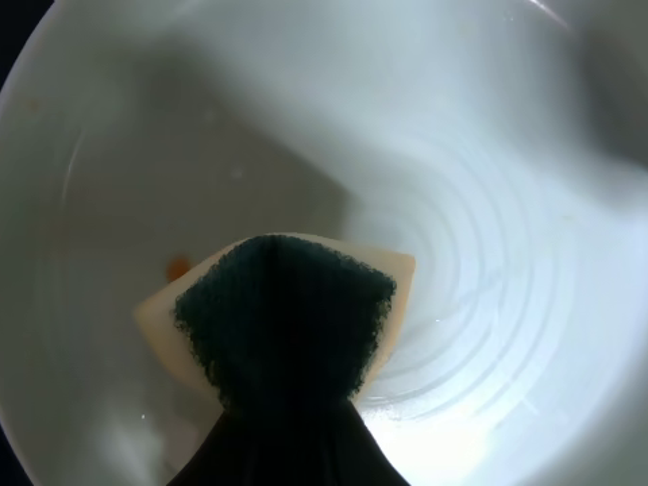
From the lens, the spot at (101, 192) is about 10.2 cm away.
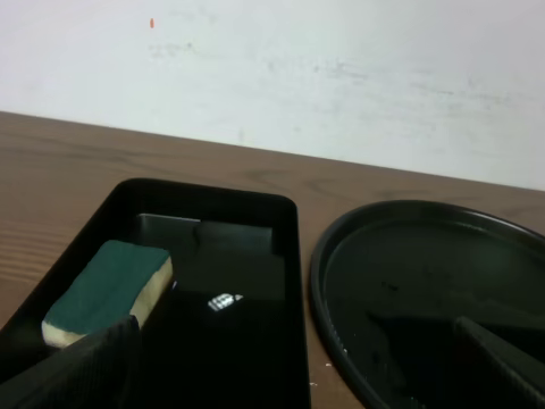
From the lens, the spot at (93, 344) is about 7.9 cm away.
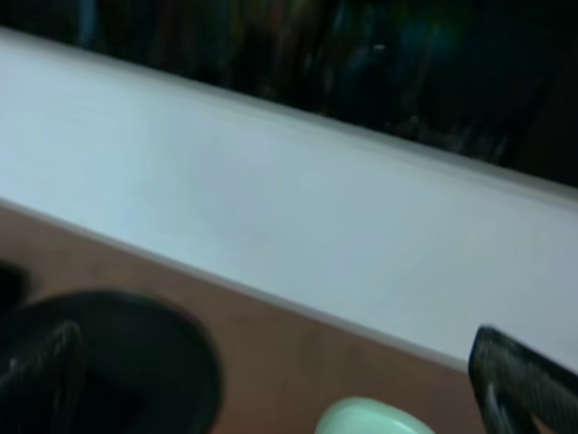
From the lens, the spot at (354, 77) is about 68.7 cm away.
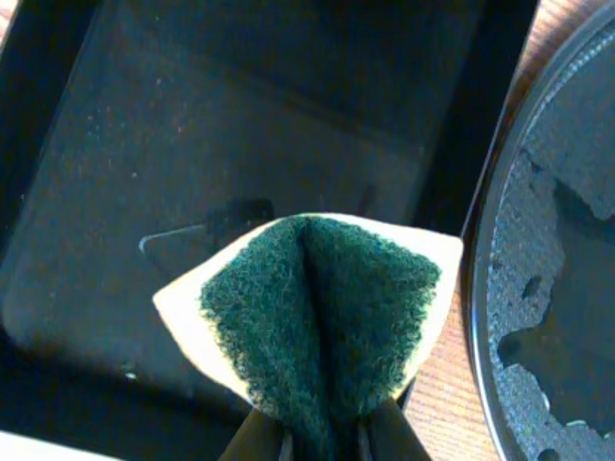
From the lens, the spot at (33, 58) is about 18.6 cm away.
